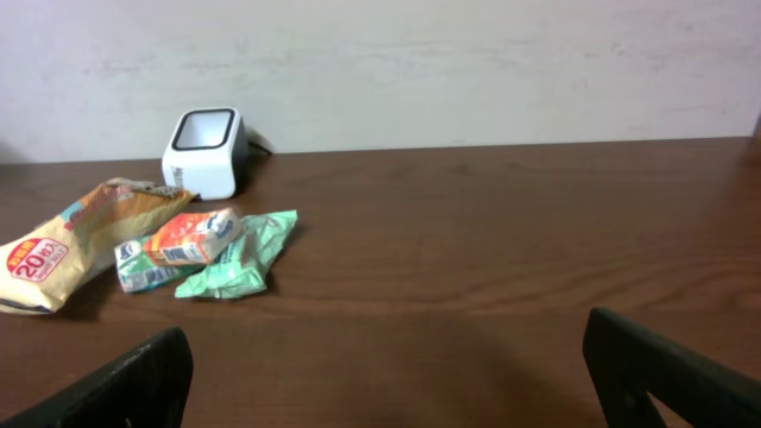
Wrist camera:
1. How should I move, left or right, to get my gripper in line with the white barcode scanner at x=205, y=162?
Compared with the jaws, the white barcode scanner at x=205, y=162 is off to the left.
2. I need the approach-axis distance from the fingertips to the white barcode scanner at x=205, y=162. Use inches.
Looking down the gripper's axis, the fingertips are behind the white barcode scanner at x=205, y=162 by 14.9in.
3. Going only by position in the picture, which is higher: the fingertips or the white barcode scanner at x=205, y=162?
The white barcode scanner at x=205, y=162 is higher in the picture.
